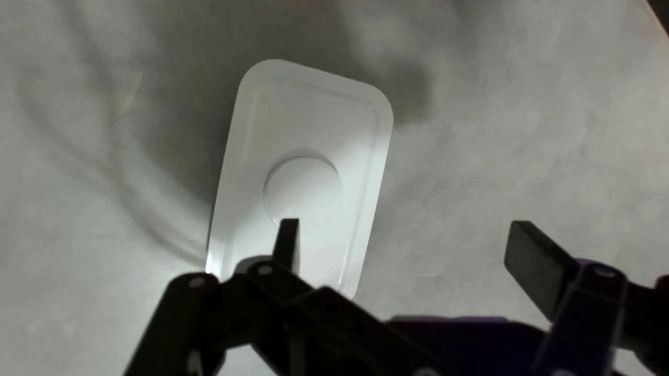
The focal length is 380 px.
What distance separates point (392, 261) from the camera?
0.313 m

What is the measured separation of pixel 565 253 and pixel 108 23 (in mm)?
270

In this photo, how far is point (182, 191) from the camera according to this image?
260mm

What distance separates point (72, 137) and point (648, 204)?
1.666 feet

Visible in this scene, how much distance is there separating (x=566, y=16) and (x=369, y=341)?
1.196ft

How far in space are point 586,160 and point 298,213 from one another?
0.285 meters

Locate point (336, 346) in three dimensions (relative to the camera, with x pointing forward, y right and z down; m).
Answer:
(0.081, 0.000, 0.033)

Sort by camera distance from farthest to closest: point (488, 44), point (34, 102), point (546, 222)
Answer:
point (546, 222)
point (488, 44)
point (34, 102)

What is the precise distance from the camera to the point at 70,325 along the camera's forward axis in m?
0.251

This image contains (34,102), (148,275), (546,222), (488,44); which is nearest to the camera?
(34,102)

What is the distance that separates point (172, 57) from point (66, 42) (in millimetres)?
59

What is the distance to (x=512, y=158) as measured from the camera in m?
0.334

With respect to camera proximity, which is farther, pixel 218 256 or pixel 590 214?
pixel 590 214

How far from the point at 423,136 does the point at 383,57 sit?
6.9 centimetres

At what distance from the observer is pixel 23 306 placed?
0.242 metres

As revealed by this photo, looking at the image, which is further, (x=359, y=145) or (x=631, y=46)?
(x=631, y=46)

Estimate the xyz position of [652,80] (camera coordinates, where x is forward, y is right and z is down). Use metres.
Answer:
(0.370, 0.306, -0.106)

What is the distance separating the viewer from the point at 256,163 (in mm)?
243

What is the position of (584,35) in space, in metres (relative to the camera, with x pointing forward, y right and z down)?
(0.339, 0.220, -0.137)

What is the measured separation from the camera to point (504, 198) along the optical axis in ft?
1.107

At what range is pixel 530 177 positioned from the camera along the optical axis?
1.125 feet

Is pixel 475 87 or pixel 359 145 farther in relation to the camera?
pixel 475 87

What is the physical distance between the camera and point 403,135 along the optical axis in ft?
0.989
